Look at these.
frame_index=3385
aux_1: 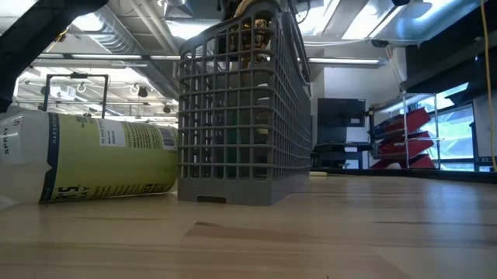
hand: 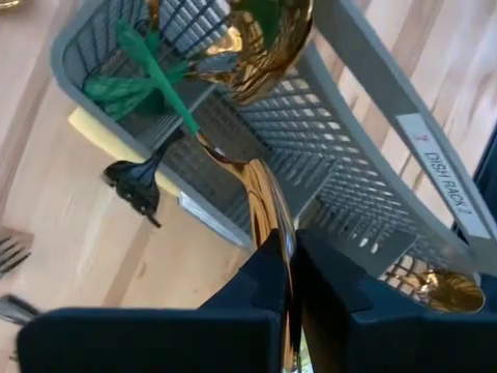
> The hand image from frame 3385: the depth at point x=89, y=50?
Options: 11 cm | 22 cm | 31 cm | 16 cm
22 cm
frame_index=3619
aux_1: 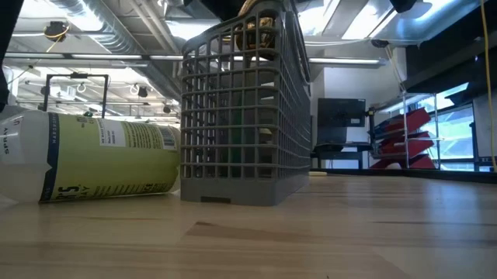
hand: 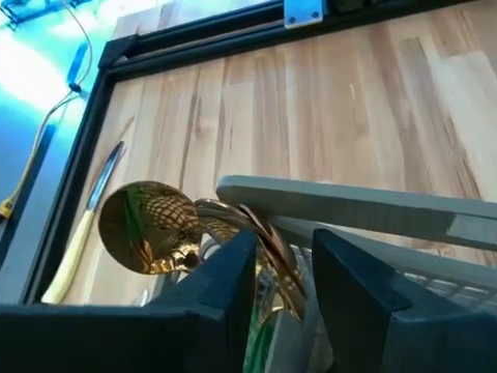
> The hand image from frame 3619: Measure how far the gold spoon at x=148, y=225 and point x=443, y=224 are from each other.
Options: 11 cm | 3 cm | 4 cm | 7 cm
11 cm
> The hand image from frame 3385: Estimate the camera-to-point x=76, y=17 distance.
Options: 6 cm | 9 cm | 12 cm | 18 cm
18 cm
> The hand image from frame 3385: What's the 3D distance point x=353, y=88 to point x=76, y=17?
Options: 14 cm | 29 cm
29 cm
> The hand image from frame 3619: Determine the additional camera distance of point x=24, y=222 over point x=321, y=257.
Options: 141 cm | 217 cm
141 cm
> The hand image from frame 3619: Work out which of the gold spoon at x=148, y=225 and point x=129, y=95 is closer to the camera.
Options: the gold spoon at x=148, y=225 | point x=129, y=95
the gold spoon at x=148, y=225
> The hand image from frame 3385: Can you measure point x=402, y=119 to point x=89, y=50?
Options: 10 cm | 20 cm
20 cm
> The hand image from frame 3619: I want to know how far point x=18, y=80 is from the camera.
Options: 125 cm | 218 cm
218 cm
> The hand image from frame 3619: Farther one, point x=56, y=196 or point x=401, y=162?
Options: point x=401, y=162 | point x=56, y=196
point x=56, y=196
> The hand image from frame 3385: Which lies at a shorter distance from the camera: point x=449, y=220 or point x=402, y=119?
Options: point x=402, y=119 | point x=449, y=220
point x=402, y=119
